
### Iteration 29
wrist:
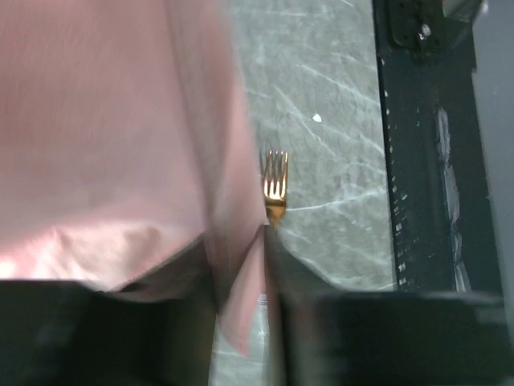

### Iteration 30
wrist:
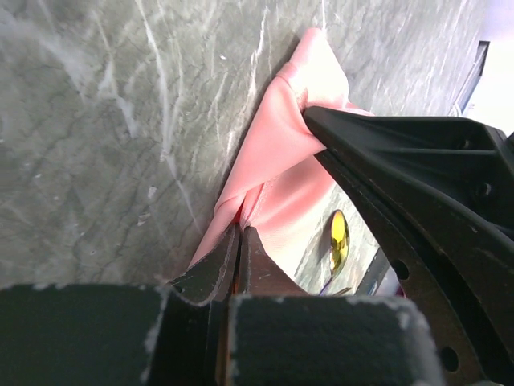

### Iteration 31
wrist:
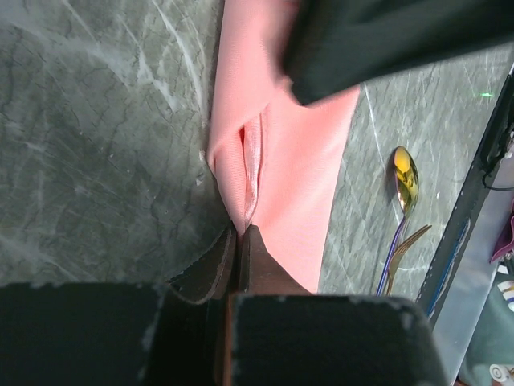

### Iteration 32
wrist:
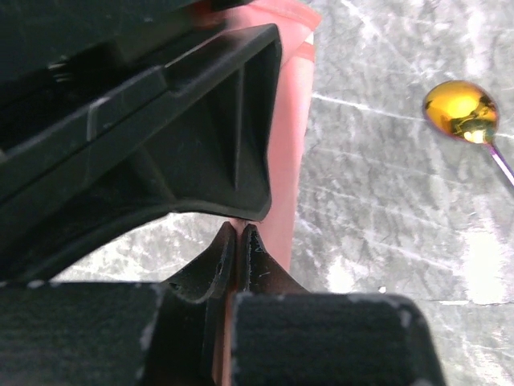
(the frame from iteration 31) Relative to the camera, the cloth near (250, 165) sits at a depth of five inches.
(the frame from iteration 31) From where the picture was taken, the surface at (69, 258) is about four inches away.
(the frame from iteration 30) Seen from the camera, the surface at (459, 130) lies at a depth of five inches.
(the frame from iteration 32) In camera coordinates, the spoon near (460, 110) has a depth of nine inches.
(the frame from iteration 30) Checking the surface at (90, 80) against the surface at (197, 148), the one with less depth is the surface at (90, 80).
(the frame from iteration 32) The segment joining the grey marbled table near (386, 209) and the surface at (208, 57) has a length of nine inches.
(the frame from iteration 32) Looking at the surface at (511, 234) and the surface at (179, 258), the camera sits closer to the surface at (511, 234).
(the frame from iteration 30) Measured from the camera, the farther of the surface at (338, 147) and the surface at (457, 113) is the surface at (457, 113).
